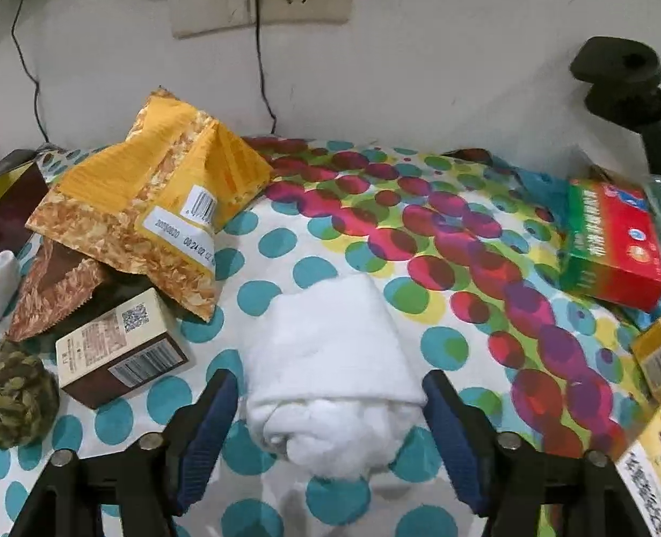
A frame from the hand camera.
Length of the straight line joining point <327, 8> and the red-green box at <609, 247>, in centimeters? Answer in a sentence. In the real scene, point <327, 8> and the red-green box at <609, 247> are separated by 26.7 cm, point to point.
Length of the straight line joining the dotted tablecloth at <437, 349> and the rolled white sock at <329, 354>, in centimeters? Answer in a sentence. In the real scene, the dotted tablecloth at <437, 349> and the rolled white sock at <329, 354> are separated by 6.8 cm, point to point.
Length of the straight line joining point <495, 205> and point <192, 535>, in centimeters? Answer in a sentence. In the real scene, point <495, 205> and point <192, 535> are separated by 27.5 cm, point to point.
